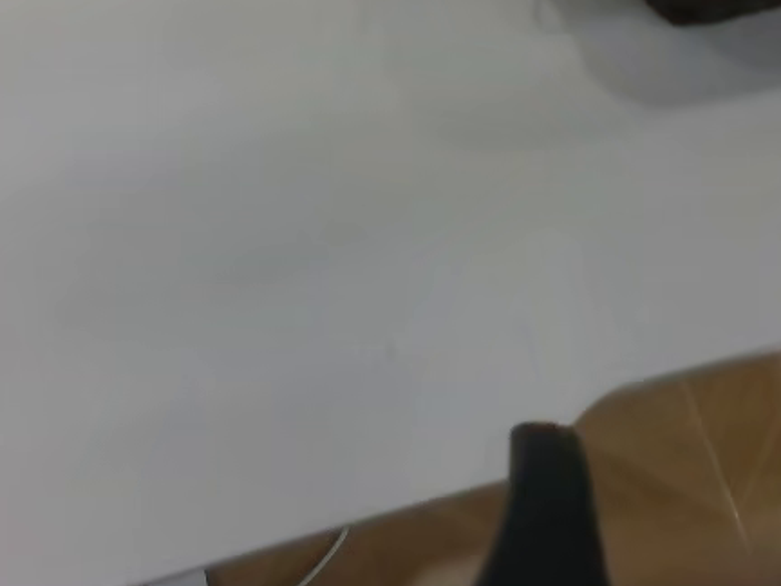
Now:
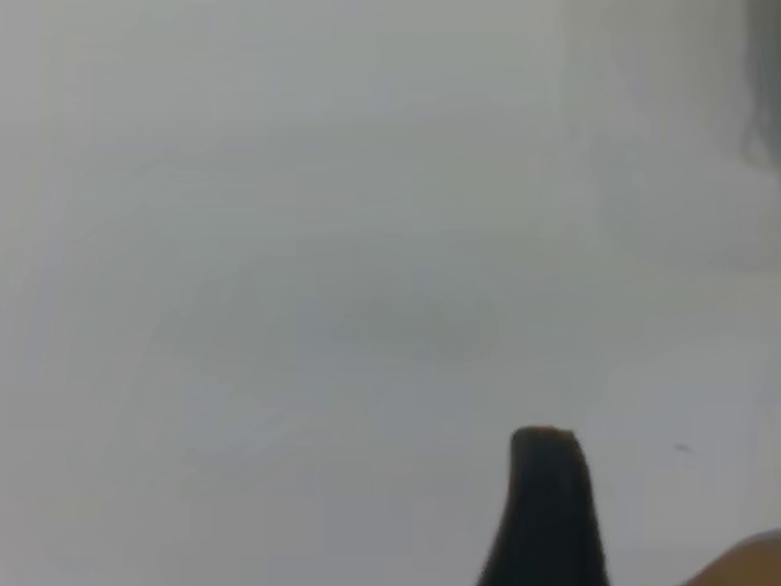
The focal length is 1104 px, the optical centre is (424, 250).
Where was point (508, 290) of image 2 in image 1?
[332, 210]
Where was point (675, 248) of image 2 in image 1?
[486, 133]
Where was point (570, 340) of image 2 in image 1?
[401, 248]
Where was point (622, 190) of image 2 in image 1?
[425, 84]
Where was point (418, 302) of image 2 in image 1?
[245, 242]
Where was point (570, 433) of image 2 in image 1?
[417, 339]
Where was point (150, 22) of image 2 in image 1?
out of view
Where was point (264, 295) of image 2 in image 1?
[86, 269]
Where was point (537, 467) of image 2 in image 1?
on the gripper
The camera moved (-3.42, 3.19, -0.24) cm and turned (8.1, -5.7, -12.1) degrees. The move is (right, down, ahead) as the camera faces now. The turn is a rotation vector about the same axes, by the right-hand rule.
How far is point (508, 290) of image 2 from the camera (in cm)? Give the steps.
Match in image 1: (332, 210)
Lens distortion: small
Without the rotation = (332, 210) rotated by (-8.1, 5.7, 12.1) degrees = (435, 358)
Parallax in x = 435 - 508 = -73 px
Pixels from centre = 435 - 424 = 11 px
Depth = (focal length * move right - pixels from centre * move ahead) / parallax = (1104 * (-3.42) - 11 * (-0.24)) / (-73) = (-3775.68 - (-2.64)) / (-73) = -3773.04 / (-73) = 51.7 cm
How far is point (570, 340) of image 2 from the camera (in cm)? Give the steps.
Match in image 1: (401, 248)
Lens distortion: small
Without the rotation = (401, 248) rotated by (-8.1, 5.7, 12.1) degrees = (495, 411)
Parallax in x = 495 - 570 = -75 px
Pixels from centre = 495 - 424 = 71 px
Depth = (focal length * move right - pixels from centre * move ahead) / parallax = (1104 * (-3.42) - 71 * (-0.24)) / (-75) = (-3775.68 - (-17.04)) / (-75) = -3758.64 / (-75) = 50.1 cm
